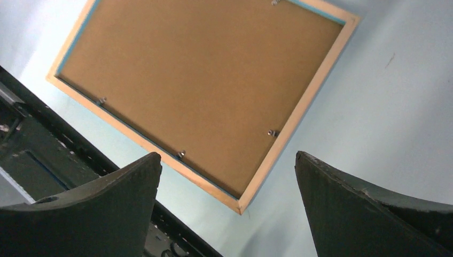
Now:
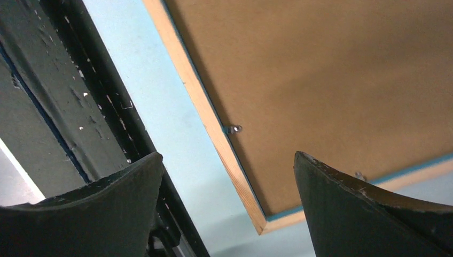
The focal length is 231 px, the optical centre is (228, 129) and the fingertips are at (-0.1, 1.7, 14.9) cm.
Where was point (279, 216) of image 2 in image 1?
[244, 192]
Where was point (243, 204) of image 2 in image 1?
[213, 197]
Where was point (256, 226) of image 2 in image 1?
[232, 208]
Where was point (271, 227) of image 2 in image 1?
[243, 203]
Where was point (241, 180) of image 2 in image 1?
[203, 181]
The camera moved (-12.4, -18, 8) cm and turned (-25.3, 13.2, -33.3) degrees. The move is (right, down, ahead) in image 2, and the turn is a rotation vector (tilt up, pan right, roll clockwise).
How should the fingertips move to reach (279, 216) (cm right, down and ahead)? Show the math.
Match in image 1: (244, 192)
Lens distortion: small
Without the rotation = (244, 192) rotated by (25.3, -13.2, 33.3) degrees = (185, 76)
Disparity in y = 76 − 216 = -140 px
Pixels from centre = 76 − 129 = -53 px
Depth = (focal length × move down − pixels from centre × move ahead) / disparity = (231 × (-18) − (-53) × 8) / (-140) = (-4158 − (-424)) / (-140) = -3734 / (-140) = 26.7 cm
Right of the camera = (x − centre x) × depth / focal length = (279 − 228) × 26.7 / 231 = 5.9 cm
Down from the camera = (y − centre y) × depth / focal length = (216 − 129) × 26.7 / 231 = 10.1 cm
Offset = (right, down, depth) − fingertips = (5.9, 10.1, 26.7) − (-0.1, 1.7, 14.9) = (6.0, 8.4, 11.8) cm
If I closed now, would that point be between the fingertips? no
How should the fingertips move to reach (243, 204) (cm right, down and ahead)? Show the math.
Match in image 1: (213, 197)
Lens distortion: small
Without the rotation = (213, 197) rotated by (25.3, -13.2, 33.3) degrees = (154, 63)
Disparity in y = 63 − 204 = -141 px
Pixels from centre = 63 − 129 = -66 px
Depth = (focal length × move down − pixels from centre × move ahead) / disparity = (231 × (-18) − (-66) × 8) / (-141) = (-4158 − (-528)) / (-141) = -3630 / (-141) = 25.7 cm
Right of the camera = (x − centre x) × depth / focal length = (243 − 228) × 25.7 / 231 = 1.7 cm
Down from the camera = (y − centre y) × depth / focal length = (204 − 129) × 25.7 / 231 = 8.3 cm
Offset = (right, down, depth) − fingertips = (1.7, 8.3, 25.7) − (-0.1, 1.7, 14.9) = (1.8, 6.6, 10.8) cm
If I closed now, would that point be between the fingertips? no
